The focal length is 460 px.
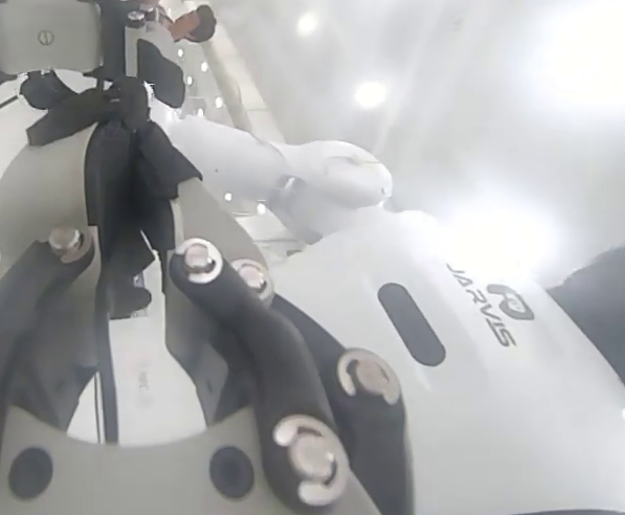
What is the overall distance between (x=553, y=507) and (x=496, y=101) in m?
4.28

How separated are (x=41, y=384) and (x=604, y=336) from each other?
0.58 metres

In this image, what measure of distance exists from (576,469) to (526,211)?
427.7 centimetres

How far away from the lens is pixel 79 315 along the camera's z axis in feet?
0.28

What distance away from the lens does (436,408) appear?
423 millimetres

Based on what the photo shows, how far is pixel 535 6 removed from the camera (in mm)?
3754

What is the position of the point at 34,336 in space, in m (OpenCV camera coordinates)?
(-0.047, 0.015, 0.074)

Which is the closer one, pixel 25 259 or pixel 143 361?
pixel 25 259

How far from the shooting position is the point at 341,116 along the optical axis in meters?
5.66

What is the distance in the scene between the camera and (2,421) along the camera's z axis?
0.06m

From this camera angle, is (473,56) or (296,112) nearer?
(473,56)

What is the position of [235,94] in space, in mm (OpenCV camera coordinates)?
(-916, -2027, 5681)

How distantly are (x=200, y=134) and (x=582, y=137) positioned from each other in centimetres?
391.1

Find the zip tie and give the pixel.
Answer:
(104,342)

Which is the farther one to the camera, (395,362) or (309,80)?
(309,80)

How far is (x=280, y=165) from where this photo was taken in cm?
61.0

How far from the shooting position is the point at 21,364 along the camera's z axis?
0.07 meters

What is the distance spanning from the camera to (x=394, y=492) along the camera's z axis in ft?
0.26
